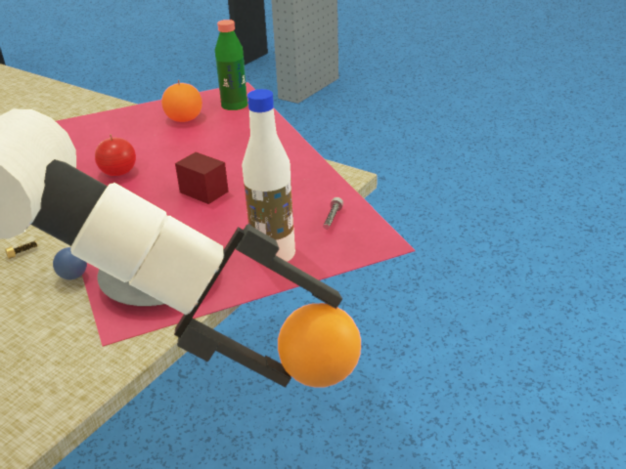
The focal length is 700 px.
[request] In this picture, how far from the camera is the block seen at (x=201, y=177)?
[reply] 1.047 meters
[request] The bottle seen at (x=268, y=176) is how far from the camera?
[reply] 0.859 meters
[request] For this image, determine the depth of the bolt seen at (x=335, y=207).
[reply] 1.024 meters
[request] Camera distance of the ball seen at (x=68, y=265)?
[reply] 0.899 meters
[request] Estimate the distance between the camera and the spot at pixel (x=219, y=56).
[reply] 1.295 meters
